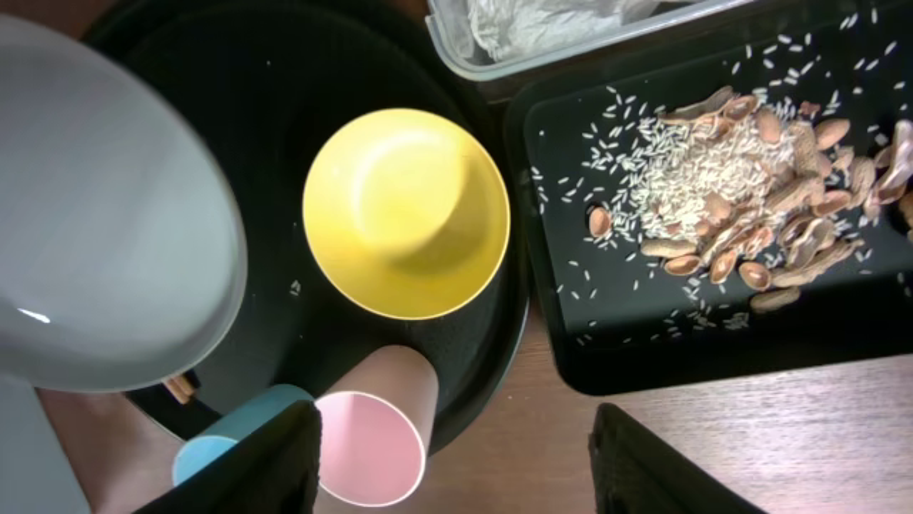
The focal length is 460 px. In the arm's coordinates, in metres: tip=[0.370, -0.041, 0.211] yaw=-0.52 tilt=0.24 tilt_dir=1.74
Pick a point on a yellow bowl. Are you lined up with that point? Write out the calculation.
Yellow bowl: at (407, 209)
Where the gripper would land: (503, 240)
Error right in the image ≈ -0.064 m
Error up in the image ≈ 0.014 m
Image right, in the arm's axes = (cos(yaw), sin(yaw)) = (cos(-0.52), sin(-0.52)) = (0.868, -0.497)
Image up, in the arm's axes = (-sin(yaw), cos(yaw)) = (0.497, 0.868)
Move = error right × image right + error up × image up = -0.064 × (0.868, -0.497) + 0.014 × (0.497, 0.868) = (-0.049, 0.044) m
Target = tip + move = (0.370, -0.041) + (-0.049, 0.044) = (0.321, 0.003) m
Distance to move = √((-0.049)² + 0.044²) = 0.066 m
Lined up (within 0.02 m)? 0.066 ≥ 0.02, so no
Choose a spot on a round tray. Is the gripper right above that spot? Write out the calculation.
Round tray: at (271, 69)
Where the gripper would land: (503, 240)
Error right in the image ≈ -0.155 m
Error up in the image ≈ 0.103 m
Image right, in the arm's axes = (cos(yaw), sin(yaw)) = (cos(-0.52), sin(-0.52)) = (0.868, -0.497)
Image up, in the arm's axes = (-sin(yaw), cos(yaw)) = (0.497, 0.868)
Move = error right × image right + error up × image up = -0.155 × (0.868, -0.497) + 0.103 × (0.497, 0.868) = (-0.083, 0.166) m
Target = tip + move = (0.370, -0.041) + (-0.083, 0.166) = (0.287, 0.125) m
Distance to move = √((-0.083)² + 0.166²) = 0.186 m
Lined up (within 0.02 m)? 0.186 ≥ 0.02, so no
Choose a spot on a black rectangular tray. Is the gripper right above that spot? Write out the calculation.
Black rectangular tray: at (845, 323)
Where the gripper would land: (503, 240)
Error right in the image ≈ 0.205 m
Error up in the image ≈ -0.048 m
Image right, in the arm's axes = (cos(yaw), sin(yaw)) = (cos(-0.52), sin(-0.52)) = (0.868, -0.497)
Image up, in the arm's axes = (-sin(yaw), cos(yaw)) = (0.497, 0.868)
Move = error right × image right + error up × image up = 0.205 × (0.868, -0.497) + (-0.048) × (0.497, 0.868) = (0.154, -0.144) m
Target = tip + move = (0.370, -0.041) + (0.154, -0.144) = (0.524, -0.185) m
Distance to move = √(0.154² + (-0.144)²) = 0.211 m
Lined up (within 0.02 m)? 0.211 ≥ 0.02, so no
